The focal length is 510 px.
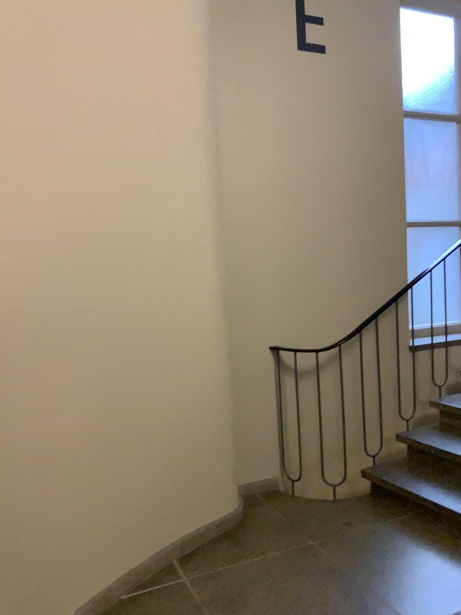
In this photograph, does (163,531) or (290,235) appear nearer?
(163,531)

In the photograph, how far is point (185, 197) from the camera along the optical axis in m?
2.59

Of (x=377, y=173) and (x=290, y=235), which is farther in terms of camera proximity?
(x=377, y=173)

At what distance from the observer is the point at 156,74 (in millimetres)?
2439

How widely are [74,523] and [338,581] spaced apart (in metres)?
1.16

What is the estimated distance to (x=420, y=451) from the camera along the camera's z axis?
3.09 metres

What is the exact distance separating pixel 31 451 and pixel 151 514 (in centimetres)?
82

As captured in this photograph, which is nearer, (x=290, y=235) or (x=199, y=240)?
(x=199, y=240)

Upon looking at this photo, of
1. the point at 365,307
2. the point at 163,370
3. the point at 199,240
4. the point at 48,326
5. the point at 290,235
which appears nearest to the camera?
the point at 48,326

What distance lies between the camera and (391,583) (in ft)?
7.25

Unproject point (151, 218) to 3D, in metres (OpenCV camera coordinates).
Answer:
(-0.37, -0.39, 2.43)

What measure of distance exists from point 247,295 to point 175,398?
0.90 m

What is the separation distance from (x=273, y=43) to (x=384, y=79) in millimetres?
877

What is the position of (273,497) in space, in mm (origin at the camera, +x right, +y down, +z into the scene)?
(271, 1201, 3129)

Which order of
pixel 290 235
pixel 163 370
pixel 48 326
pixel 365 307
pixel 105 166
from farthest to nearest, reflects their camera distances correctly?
pixel 365 307 → pixel 290 235 → pixel 163 370 → pixel 105 166 → pixel 48 326

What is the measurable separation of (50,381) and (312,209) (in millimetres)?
2073

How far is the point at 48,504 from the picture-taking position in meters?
1.92

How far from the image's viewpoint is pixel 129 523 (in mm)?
2320

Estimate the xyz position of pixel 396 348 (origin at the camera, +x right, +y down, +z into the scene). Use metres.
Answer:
(1.10, 0.31, 3.39)

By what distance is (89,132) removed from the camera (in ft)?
7.00

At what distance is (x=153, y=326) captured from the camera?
2439 millimetres

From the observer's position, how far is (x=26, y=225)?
73.1 inches

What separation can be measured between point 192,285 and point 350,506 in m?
1.58
